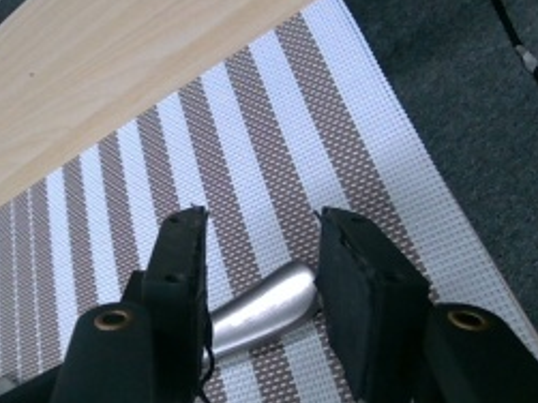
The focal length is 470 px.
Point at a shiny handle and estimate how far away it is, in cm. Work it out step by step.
Location: (266, 301)
Opposite edges: (249, 290), (276, 333)
Apparent size = √((276 − 249)² + (333 − 290)²) = 51 px
True size ≈ 1.5 cm
Depth = focal length × true size / apparent size = 470 × 1.5 / 51 = 13.8 cm
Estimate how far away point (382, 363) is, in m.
0.074
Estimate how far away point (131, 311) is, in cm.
7.2
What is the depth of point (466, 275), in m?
0.118
